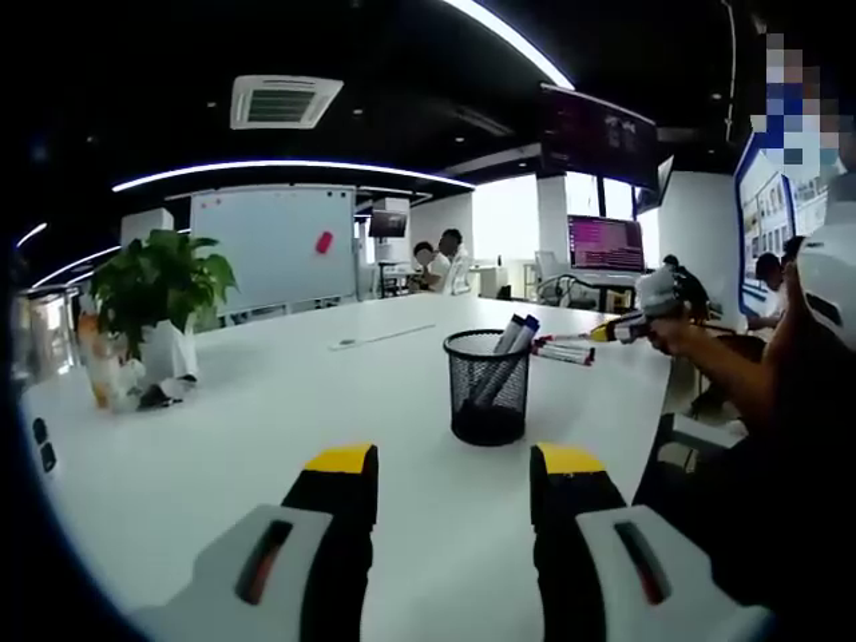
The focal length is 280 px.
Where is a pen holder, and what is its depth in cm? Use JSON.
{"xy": [488, 381], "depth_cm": 24.8}
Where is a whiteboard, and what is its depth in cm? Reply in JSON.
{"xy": [269, 230], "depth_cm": 112.4}
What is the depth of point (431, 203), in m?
6.355
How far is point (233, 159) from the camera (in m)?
2.497
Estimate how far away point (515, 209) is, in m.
5.124
